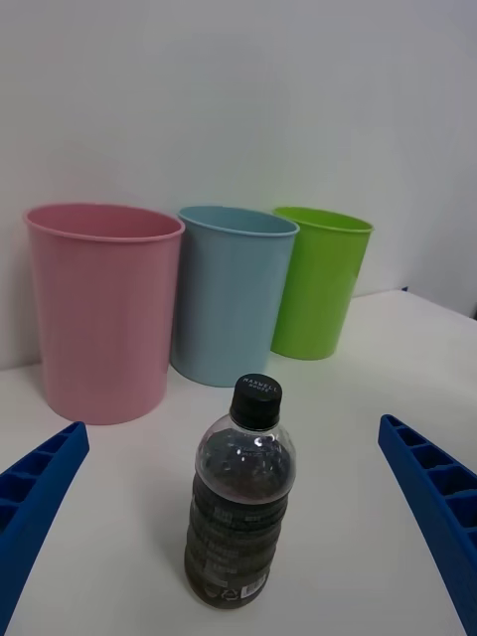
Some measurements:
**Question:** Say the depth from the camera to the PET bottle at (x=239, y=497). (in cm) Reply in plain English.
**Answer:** The camera is separated from the PET bottle at (x=239, y=497) by 24.1 cm.

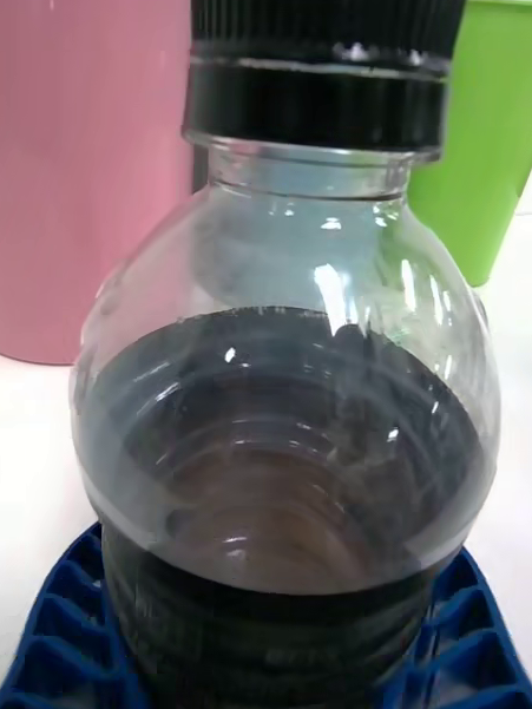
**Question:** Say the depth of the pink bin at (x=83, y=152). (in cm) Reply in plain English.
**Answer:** The camera is separated from the pink bin at (x=83, y=152) by 22.7 cm.

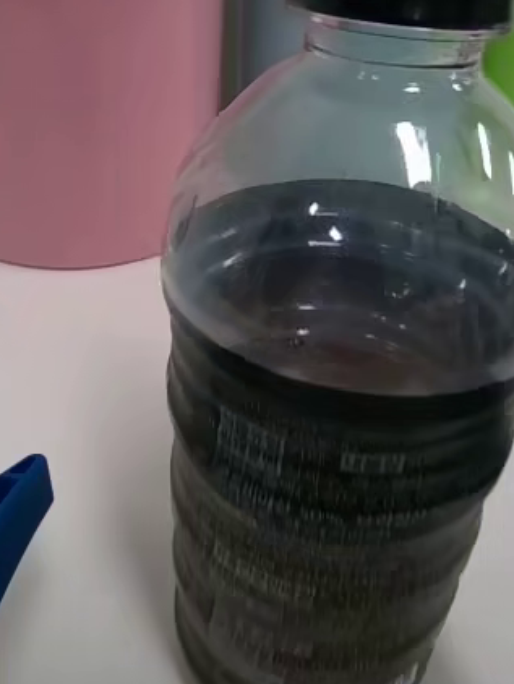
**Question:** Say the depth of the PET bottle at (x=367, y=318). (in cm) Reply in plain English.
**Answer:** The camera is separated from the PET bottle at (x=367, y=318) by 8.5 cm.

